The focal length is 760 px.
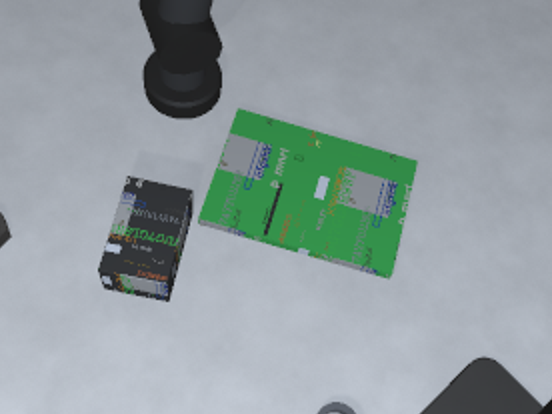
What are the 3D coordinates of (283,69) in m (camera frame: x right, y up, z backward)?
(0.010, 0.182, -1.010)

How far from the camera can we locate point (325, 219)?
35.57 inches

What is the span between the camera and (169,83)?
0.931 meters

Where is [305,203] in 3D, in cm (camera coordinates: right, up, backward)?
(3.6, 0.5, -91.1)

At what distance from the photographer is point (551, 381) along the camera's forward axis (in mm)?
852

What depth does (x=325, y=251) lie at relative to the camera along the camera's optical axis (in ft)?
2.904

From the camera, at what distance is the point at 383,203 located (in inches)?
36.22

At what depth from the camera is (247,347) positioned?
33.11 inches

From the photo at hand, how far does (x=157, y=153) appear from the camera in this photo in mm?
938

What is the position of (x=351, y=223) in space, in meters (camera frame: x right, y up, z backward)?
(0.090, -0.019, -0.904)

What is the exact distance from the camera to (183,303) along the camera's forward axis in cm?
85.7

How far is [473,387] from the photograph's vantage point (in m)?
0.831
